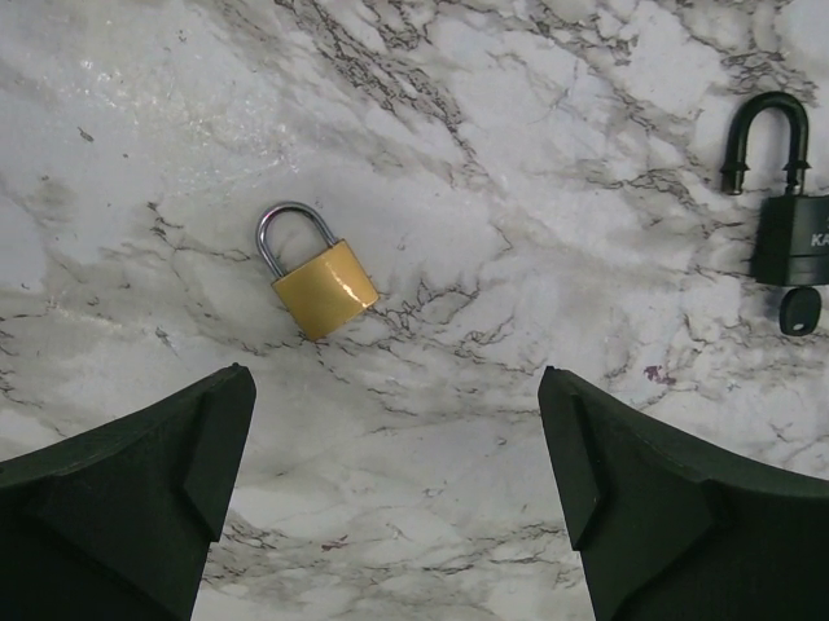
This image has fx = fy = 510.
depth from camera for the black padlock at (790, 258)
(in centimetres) about 26.5 centimetres
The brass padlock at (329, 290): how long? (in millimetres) about 57 millimetres
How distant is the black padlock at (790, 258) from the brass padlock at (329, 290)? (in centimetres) about 24.0 centimetres
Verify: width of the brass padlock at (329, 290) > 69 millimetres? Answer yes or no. no
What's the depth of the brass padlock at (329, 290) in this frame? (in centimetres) about 21.6 centimetres
